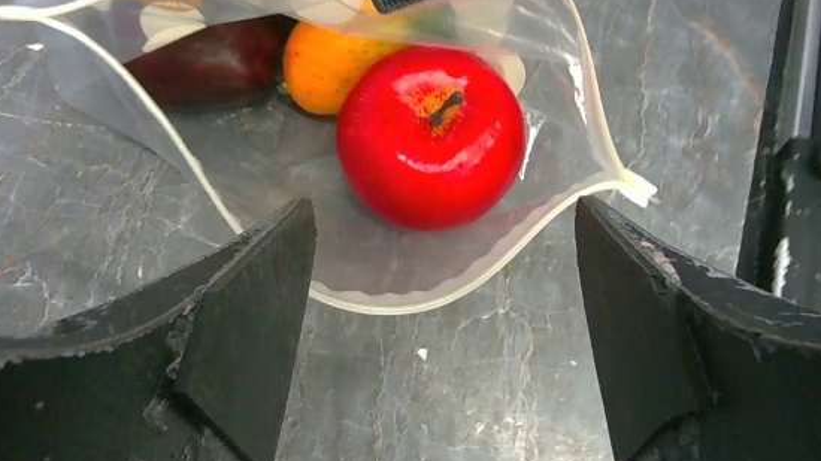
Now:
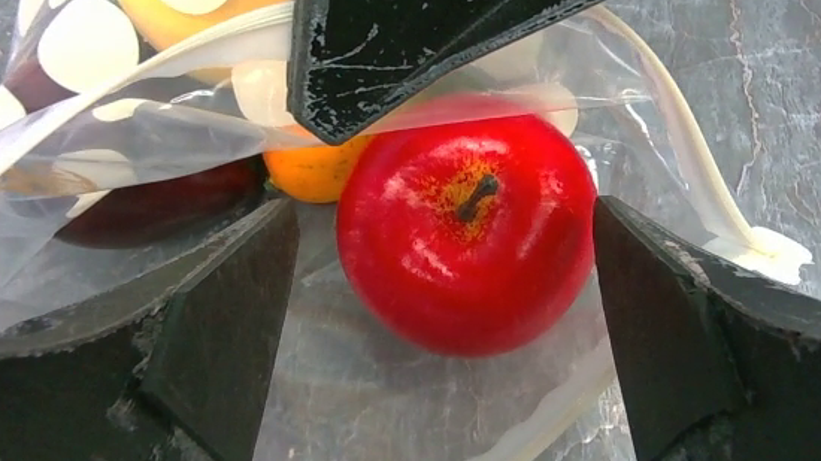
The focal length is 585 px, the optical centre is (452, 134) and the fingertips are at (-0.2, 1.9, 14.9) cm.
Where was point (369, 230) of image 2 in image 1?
[367, 114]
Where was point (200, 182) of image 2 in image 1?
[235, 67]
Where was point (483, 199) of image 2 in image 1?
[450, 108]
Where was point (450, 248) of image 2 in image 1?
[420, 140]
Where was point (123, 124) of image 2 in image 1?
out of view
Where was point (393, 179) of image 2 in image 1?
[391, 84]
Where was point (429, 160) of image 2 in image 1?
[418, 76]
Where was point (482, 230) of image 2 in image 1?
[445, 131]
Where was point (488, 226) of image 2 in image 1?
[450, 128]
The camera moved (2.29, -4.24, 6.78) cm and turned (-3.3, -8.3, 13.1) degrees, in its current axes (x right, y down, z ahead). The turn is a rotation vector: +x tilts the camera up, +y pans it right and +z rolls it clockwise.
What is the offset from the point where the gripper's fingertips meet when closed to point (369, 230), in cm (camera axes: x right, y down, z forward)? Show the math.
Same point in image 1: (367, 114)
Lens distortion: small
With the camera's turn undone = (367, 114) rotated by (3.3, 8.3, -13.1) degrees = (445, 91)
Parallax in y = 91 - 230 = -139 px
Pixels from centre = 91 - 134 = -43 px
Depth = (focal length * move down - pixels from centre * move ahead) / parallax = (585 * (-4.24) - (-43) * 6.78) / (-139) = (-2480.4 - (-291.54)) / (-139) = -2188.86 / (-139) = 15.7 cm
Right of the camera = (x - centre x) * depth / focal length = (369 - 452) * 15.7 / 585 = -2.2 cm
Down from the camera = (y - centre y) * depth / focal length = (230 - 134) * 15.7 / 585 = 2.6 cm
Offset = (right, down, depth) - fingertips = (-2.2, 2.6, 15.7) - (-0.2, 1.9, 14.9) = (-2.0, 0.7, 0.8) cm
If I closed now, would that point be between the fingertips? maybe
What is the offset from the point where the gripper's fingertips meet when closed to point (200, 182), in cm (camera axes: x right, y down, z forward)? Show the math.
Same point in image 1: (235, 67)
Lens distortion: small
With the camera's turn undone = (235, 67) rotated by (3.3, 8.3, -13.1) degrees = (313, 76)
Parallax in x = 313 - 200 = 113 px
Pixels from centre = 313 - 452 = -139 px
Depth = (focal length * move right - pixels from centre * move ahead) / parallax = (585 * 2.29 - (-139) * 6.78) / 113 = (1339.65 - (-942.42)) / 113 = 2282.07 / 113 = 20.2 cm
Right of the camera = (x - centre x) * depth / focal length = (200 - 452) * 20.2 / 585 = -8.7 cm
Down from the camera = (y - centre y) * depth / focal length = (182 - 134) * 20.2 / 585 = 1.7 cm
Offset = (right, down, depth) - fingertips = (-8.7, 1.7, 20.2) - (-0.2, 1.9, 14.9) = (-8.5, -0.2, 5.3) cm
If I closed now, would that point be between the fingertips? no
